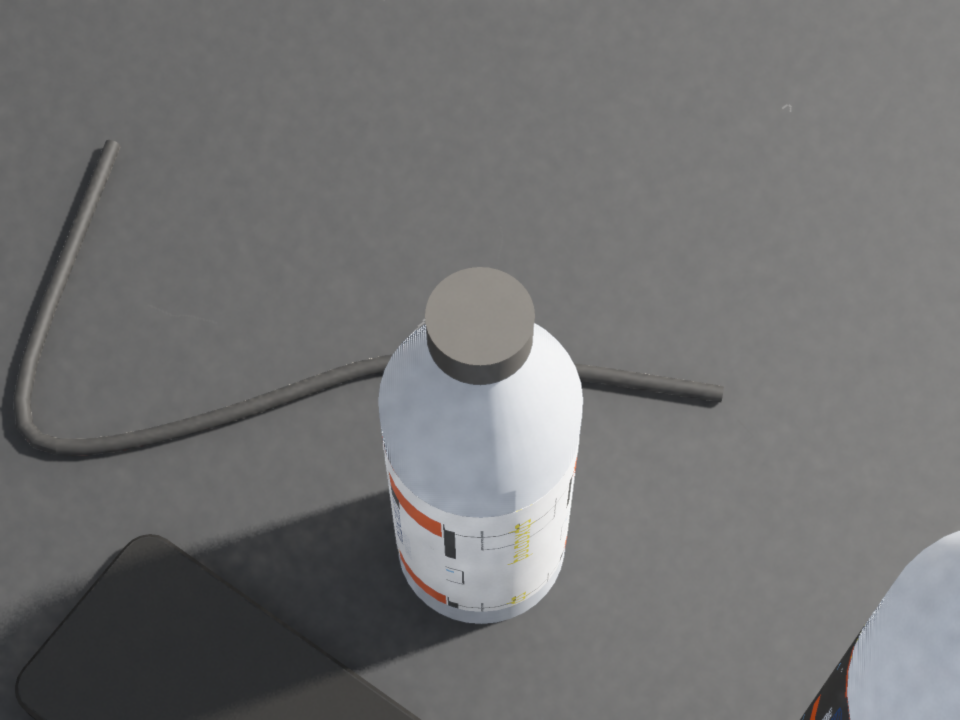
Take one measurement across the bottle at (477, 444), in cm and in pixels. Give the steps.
Physical size ≈ 6.0 cm
Opposite edges: (382, 434), (576, 456)
Apparent size = √((576 - 382)² + (456 - 434)²) = 195 px
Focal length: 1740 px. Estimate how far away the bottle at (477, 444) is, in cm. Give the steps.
Distance from the camera = focal length × physical size / apparent size = 1740 × 6.0 / 195 = 53.5 cm
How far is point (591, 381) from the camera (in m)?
0.667
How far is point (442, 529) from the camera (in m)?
0.545
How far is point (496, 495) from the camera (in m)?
0.513
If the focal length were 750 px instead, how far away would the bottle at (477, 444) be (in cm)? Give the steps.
Distance from the camera = focal length × physical size / apparent size = 750 × 6.0 / 195 = 23.1 cm
